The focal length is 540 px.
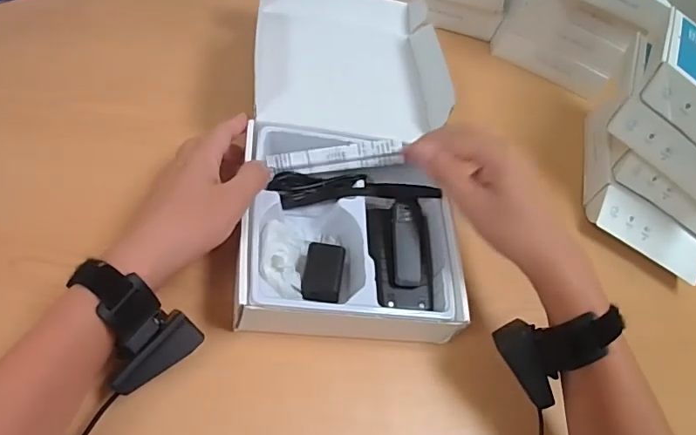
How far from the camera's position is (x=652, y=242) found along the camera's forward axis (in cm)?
56.3

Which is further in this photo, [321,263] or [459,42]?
[459,42]

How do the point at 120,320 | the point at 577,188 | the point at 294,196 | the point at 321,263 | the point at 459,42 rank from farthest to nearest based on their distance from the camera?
the point at 459,42 > the point at 577,188 > the point at 294,196 > the point at 321,263 > the point at 120,320

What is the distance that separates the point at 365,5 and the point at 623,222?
382 millimetres

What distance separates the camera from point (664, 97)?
0.471 m

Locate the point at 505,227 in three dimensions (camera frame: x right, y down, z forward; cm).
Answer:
(11.8, 0.5, 39.2)

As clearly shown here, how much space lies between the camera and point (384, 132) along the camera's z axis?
1.582 feet

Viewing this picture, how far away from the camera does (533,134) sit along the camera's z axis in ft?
2.041

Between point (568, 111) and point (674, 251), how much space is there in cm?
24.1

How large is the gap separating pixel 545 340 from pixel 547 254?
0.065 m

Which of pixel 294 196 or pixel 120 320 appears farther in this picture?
pixel 294 196

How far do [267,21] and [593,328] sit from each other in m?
0.426

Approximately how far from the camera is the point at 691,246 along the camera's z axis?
0.562m

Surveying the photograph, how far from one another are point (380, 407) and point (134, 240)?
215 millimetres

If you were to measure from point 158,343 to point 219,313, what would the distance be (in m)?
0.069

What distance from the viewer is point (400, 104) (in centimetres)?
51.4

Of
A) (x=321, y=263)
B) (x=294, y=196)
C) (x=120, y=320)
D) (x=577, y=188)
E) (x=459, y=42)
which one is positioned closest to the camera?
(x=120, y=320)

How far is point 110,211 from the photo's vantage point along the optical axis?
41.6 centimetres

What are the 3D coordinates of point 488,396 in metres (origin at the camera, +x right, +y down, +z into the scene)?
(0.122, 0.148, 0.428)

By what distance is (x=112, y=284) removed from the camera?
0.302 meters

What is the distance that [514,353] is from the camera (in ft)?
1.274

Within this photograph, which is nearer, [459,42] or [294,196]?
[294,196]

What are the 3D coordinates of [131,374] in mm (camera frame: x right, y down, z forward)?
(-144, 103, 327)
